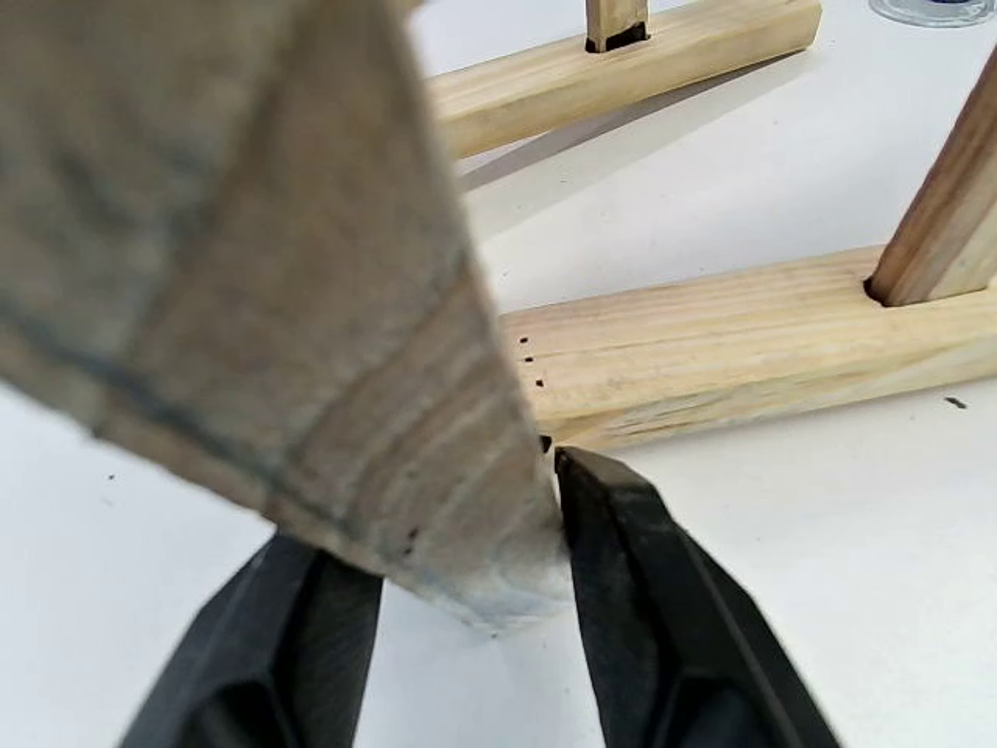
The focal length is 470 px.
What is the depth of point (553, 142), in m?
0.241
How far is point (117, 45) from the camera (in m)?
0.035
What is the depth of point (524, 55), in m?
0.235
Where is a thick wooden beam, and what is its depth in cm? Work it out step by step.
Pixel: (631, 366)
Opposite edges: (743, 272), (769, 416)
Size in the image = sqrt((769 - 743)^2 + (416 - 272)^2) = 146 px
Physical size ≈ 4.0 cm
Distance from the camera = focal length * physical size / size in the image = 470 * 4.0 / 146 = 12.9 cm
